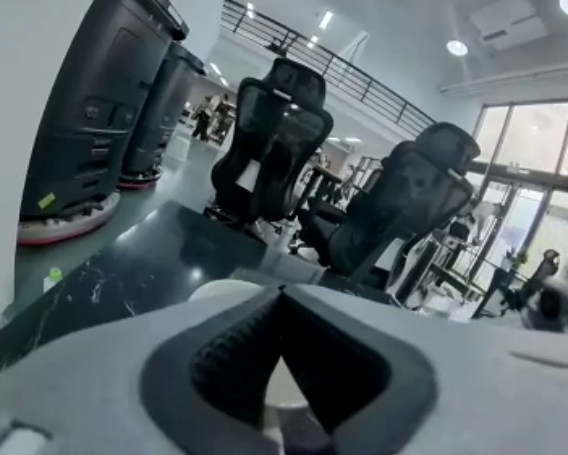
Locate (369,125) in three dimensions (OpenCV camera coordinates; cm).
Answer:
(217.6, -248.2, 552.9)

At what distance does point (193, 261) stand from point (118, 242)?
8.7cm

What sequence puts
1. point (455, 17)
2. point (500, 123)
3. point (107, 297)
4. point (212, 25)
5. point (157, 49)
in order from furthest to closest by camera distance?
point (500, 123), point (455, 17), point (212, 25), point (157, 49), point (107, 297)

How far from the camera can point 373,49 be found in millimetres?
4966

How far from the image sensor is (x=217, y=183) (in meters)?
1.258

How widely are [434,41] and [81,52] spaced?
674.4 cm

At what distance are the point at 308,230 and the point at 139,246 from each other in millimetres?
1034

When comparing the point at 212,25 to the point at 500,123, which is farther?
the point at 500,123

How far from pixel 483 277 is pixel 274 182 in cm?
503.9

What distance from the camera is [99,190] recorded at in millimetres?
944

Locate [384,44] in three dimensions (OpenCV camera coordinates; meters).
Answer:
(2.612, -4.492, 4.775)

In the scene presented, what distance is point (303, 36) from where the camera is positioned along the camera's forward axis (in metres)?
4.922

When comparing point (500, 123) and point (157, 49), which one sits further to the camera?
point (500, 123)

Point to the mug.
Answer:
(285,381)

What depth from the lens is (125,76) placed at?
0.690 meters

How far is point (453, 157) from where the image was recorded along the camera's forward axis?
0.809 m

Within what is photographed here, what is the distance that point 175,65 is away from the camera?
1.209 metres

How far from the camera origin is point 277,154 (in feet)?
3.843
